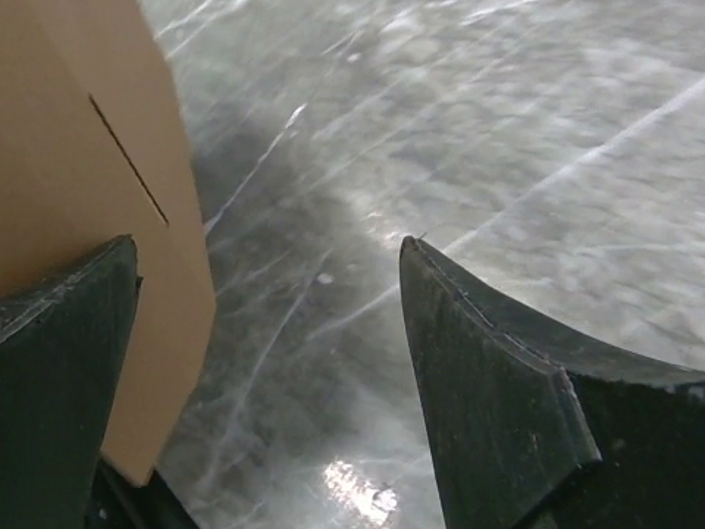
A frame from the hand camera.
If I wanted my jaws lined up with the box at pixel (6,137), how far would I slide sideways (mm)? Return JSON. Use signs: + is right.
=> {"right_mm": -54}
